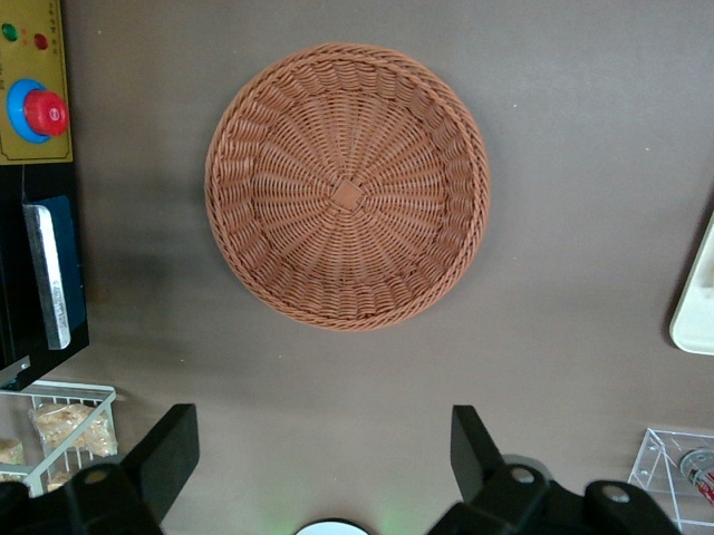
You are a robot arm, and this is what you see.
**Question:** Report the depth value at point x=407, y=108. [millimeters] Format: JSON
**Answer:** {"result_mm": 450}

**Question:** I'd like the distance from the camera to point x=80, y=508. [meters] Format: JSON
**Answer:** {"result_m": 0.094}

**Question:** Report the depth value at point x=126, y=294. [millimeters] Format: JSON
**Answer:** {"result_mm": 555}

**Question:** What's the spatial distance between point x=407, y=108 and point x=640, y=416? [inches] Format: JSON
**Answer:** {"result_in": 19.6}

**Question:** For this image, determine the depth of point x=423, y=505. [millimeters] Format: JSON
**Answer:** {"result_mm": 640}

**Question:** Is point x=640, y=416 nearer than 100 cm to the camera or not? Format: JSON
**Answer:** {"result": true}

